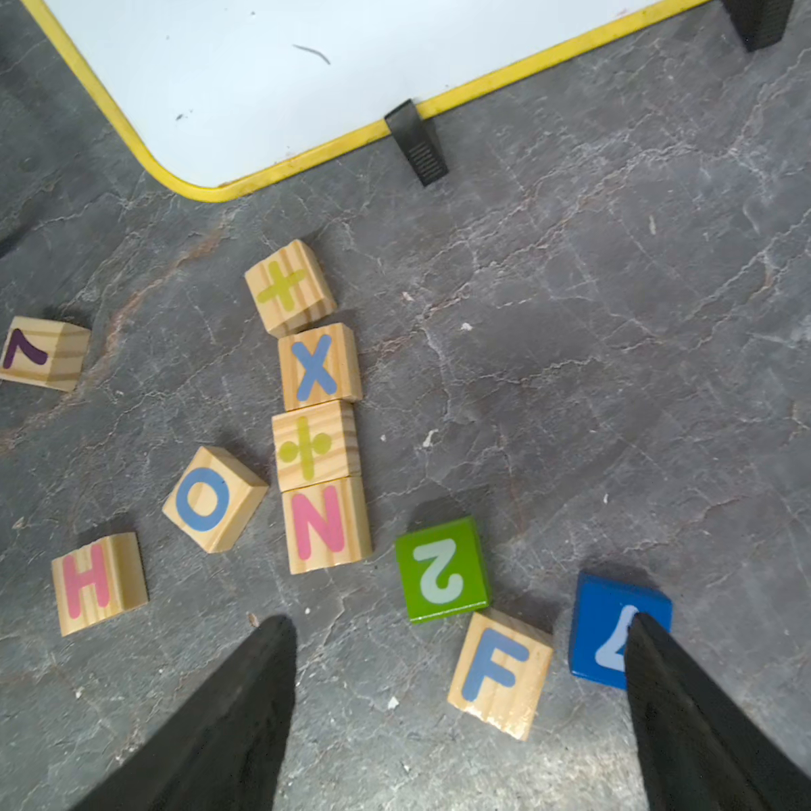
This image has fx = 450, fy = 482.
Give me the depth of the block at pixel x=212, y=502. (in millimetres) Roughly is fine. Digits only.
187
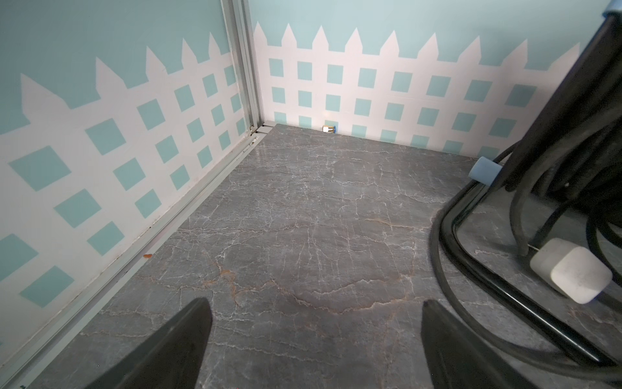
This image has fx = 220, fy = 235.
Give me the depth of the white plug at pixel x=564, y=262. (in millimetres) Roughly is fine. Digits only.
186
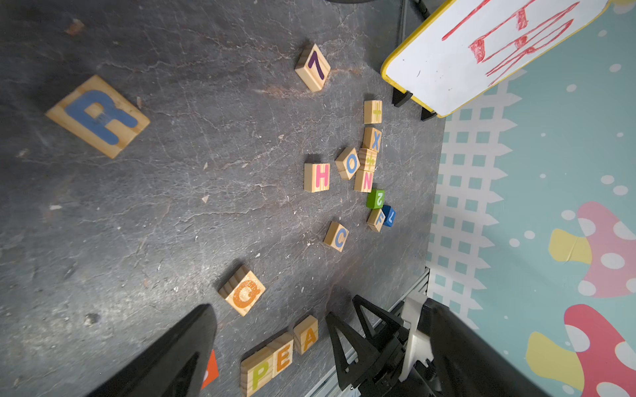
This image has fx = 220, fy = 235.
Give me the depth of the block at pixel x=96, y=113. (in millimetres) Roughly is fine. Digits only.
117
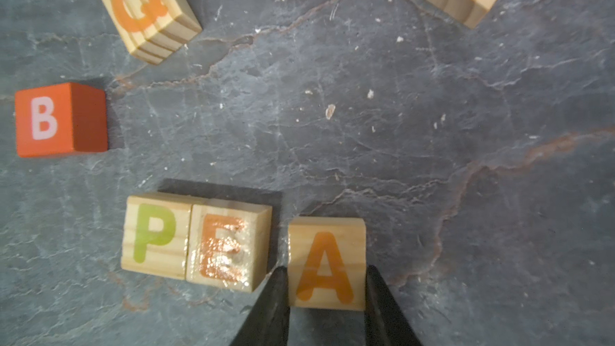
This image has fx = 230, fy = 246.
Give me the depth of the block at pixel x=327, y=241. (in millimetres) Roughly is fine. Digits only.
86
